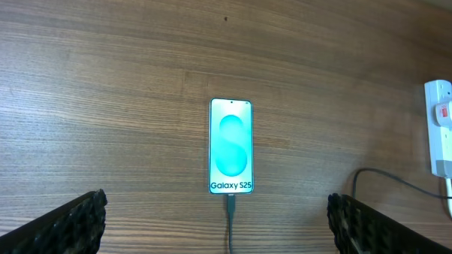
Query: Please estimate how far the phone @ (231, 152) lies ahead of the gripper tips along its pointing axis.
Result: 24.5 centimetres from the fingertips.
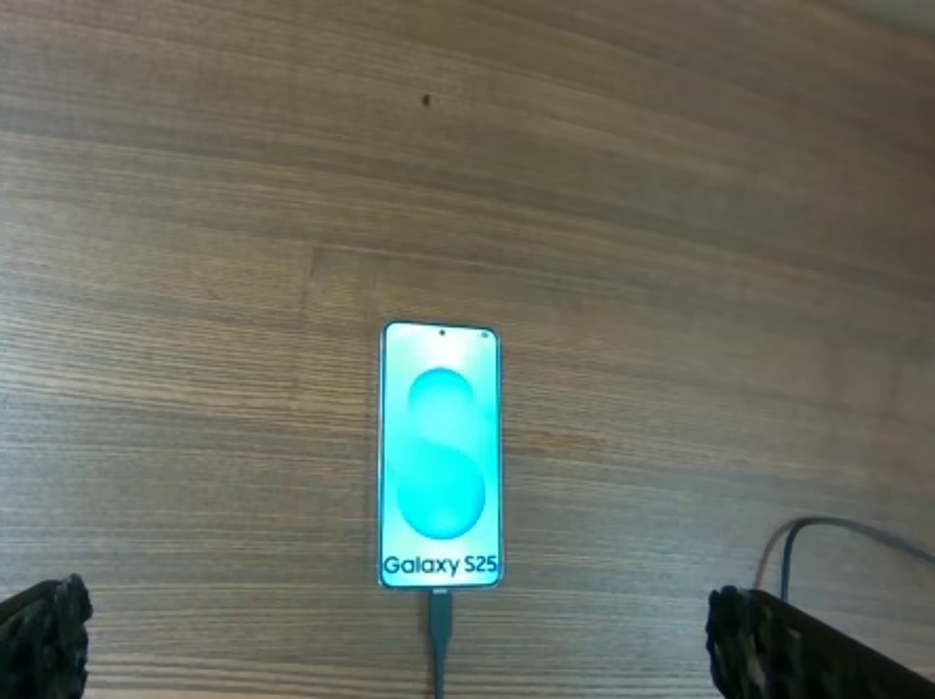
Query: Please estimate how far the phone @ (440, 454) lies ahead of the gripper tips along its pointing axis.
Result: 25.1 centimetres from the fingertips.
